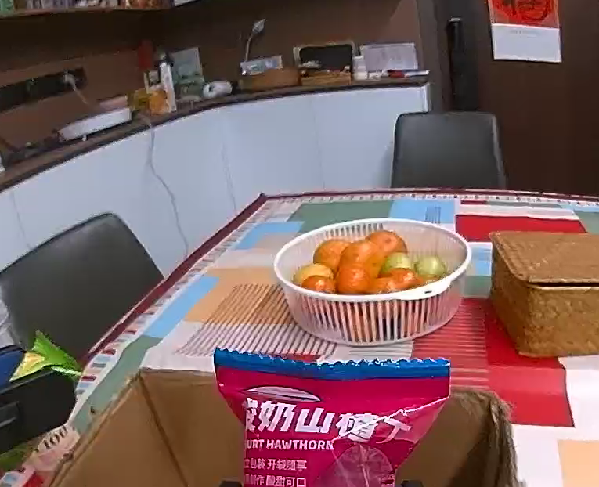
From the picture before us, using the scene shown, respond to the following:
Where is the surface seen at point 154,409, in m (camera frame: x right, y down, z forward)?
(-0.102, 0.111, 0.310)

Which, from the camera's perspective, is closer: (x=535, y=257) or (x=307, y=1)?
(x=535, y=257)

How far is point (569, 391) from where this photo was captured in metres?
0.424

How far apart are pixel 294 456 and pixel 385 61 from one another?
219.0 cm

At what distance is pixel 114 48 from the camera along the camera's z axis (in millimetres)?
2043

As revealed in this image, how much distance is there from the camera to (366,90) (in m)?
1.910

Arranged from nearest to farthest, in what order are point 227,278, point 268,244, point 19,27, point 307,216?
point 227,278, point 268,244, point 307,216, point 19,27

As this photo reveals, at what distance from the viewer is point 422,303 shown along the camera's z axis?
0.528m

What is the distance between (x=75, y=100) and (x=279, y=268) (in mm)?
1611

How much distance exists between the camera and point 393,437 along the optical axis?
96 mm

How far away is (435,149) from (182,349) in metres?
1.306

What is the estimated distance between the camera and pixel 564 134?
2.133 m

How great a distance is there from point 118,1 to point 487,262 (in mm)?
2044

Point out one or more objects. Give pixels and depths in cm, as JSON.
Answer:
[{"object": "red yogurt hawthorn packet", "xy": [333, 452], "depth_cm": 9.2}, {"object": "cardboard box", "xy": [126, 452], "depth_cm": 27.7}]

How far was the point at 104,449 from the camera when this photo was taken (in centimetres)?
25.7

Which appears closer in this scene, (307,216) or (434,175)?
(307,216)

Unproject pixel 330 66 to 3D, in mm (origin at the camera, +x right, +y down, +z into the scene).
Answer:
(129, -824, 2119)

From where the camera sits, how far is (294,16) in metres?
2.125
